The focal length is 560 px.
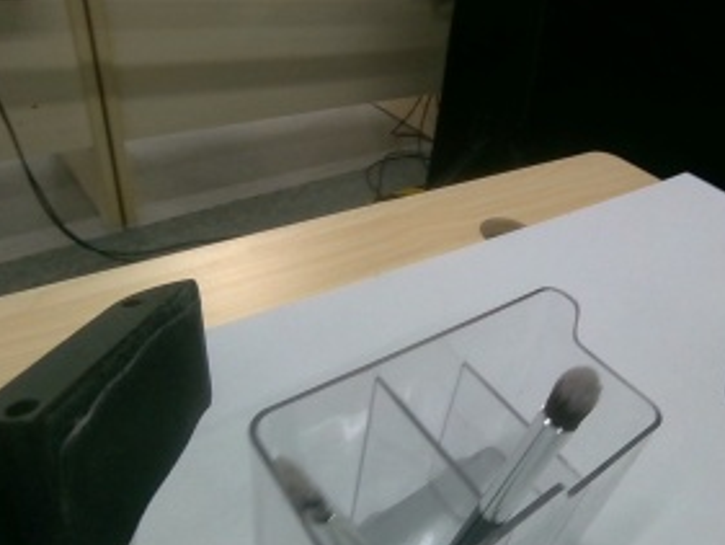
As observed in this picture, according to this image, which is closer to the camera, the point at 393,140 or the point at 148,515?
the point at 148,515

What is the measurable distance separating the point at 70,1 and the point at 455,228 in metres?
1.036

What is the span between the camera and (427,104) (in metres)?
2.055

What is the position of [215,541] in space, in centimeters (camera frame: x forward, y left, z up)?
(22.4, 5.6, -10.4)

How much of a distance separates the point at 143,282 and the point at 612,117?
114.8 cm

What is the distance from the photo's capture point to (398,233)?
44.9 cm

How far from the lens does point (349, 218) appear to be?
17.98 inches

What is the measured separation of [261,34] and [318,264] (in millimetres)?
1176

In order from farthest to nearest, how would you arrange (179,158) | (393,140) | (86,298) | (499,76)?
(393,140)
(179,158)
(499,76)
(86,298)

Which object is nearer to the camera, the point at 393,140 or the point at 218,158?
the point at 218,158

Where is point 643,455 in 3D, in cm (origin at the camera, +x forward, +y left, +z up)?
(27.4, -14.4, -9.4)

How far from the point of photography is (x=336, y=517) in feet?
0.431

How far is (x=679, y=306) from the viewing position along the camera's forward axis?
37.7 cm

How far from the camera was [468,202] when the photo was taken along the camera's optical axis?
499 mm

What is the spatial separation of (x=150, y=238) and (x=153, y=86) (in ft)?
1.300

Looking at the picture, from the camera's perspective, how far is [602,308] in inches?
14.44

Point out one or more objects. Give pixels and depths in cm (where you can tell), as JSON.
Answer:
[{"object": "clear organiser", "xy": [452, 445]}, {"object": "brush", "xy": [530, 461], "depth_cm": 11.6}]

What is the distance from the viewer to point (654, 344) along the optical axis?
34.2cm
